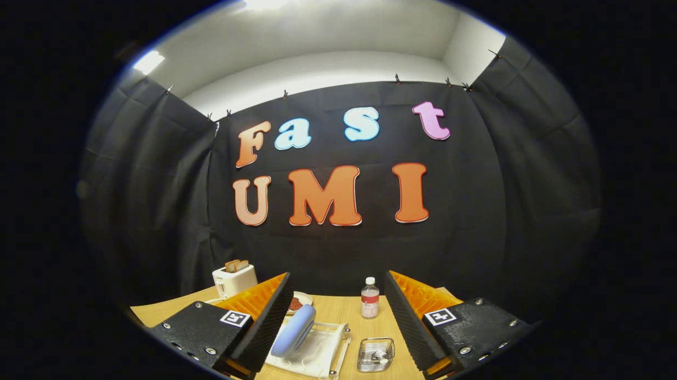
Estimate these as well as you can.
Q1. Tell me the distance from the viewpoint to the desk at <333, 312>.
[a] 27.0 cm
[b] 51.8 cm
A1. [b] 51.8 cm

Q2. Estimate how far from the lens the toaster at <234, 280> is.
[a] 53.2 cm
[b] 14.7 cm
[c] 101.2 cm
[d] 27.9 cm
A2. [a] 53.2 cm

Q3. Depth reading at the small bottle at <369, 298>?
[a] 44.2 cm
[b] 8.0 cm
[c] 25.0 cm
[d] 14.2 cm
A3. [a] 44.2 cm

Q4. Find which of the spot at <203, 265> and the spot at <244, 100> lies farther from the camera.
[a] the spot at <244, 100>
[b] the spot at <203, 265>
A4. [a] the spot at <244, 100>

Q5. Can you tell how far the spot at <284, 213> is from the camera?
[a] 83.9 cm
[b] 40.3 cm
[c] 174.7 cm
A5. [a] 83.9 cm

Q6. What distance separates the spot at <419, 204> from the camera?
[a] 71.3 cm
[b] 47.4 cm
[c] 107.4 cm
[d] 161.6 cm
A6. [a] 71.3 cm

